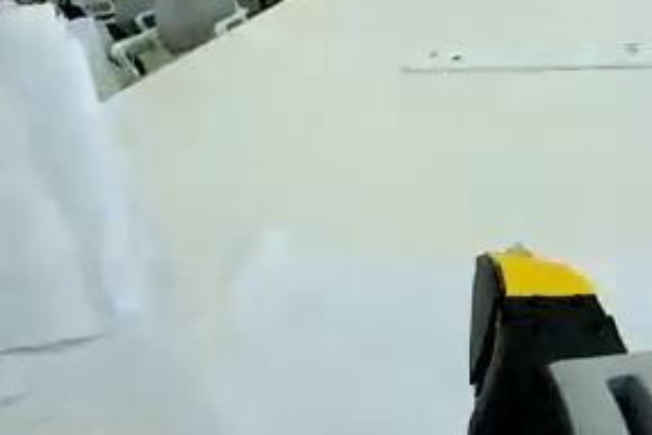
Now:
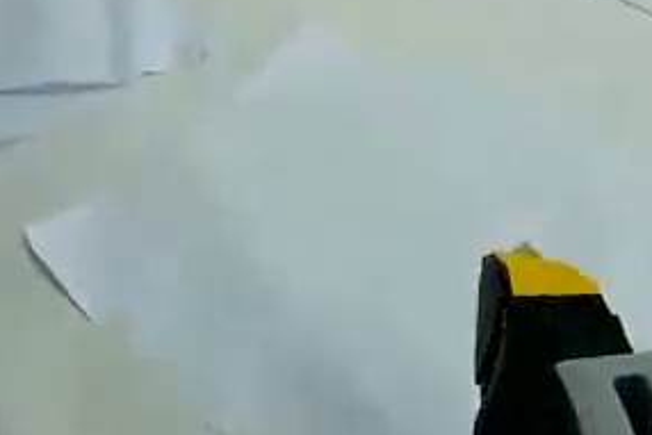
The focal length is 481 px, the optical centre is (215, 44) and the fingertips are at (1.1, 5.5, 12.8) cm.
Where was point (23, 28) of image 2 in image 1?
[8, 284]
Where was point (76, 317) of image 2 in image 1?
out of view
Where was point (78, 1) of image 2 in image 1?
[51, 259]
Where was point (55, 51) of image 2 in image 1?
[40, 305]
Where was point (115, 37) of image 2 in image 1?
[90, 286]
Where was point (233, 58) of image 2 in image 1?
[207, 279]
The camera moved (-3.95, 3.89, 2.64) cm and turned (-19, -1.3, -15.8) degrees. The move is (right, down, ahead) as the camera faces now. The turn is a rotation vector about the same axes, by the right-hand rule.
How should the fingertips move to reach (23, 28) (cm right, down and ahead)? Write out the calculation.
In image 1: (8, 284)
Lens distortion: too large to triangulate
Depth by eye: about 29.8 cm
Right of the camera: about -12.6 cm
Down from the camera: about -1.1 cm
Offset = (right, down, depth) - fingertips = (-12.6, -1.1, 29.8) - (1.1, 5.5, 12.8) = (-13.7, -6.6, 17.0) cm
Between the fingers? no
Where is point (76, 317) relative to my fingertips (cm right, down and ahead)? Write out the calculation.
In image 1: out of view, so can't triangulate
Depth by eye: about 14.7 cm
Right of the camera: about -5.0 cm
Down from the camera: about 9.8 cm
Offset = (right, down, depth) - fingertips = (-5.0, 9.8, 14.7) - (1.1, 5.5, 12.8) = (-6.1, 4.3, 1.9) cm
Between the fingers? no
